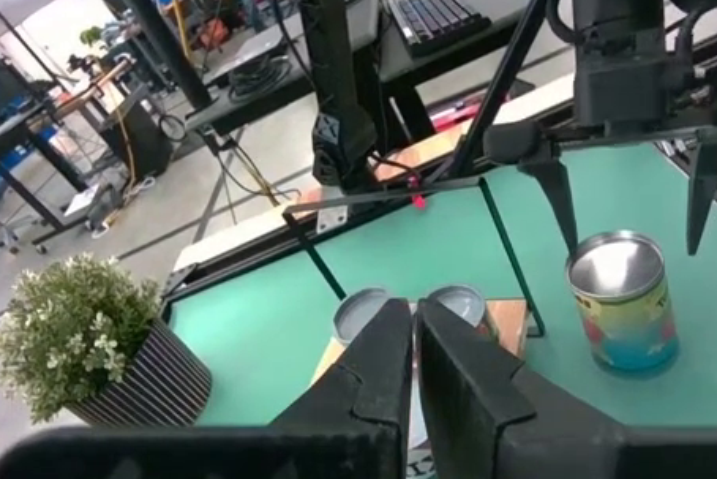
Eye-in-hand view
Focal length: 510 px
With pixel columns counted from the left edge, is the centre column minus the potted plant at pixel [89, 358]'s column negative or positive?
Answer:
positive
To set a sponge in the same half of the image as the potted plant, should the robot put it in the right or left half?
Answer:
left
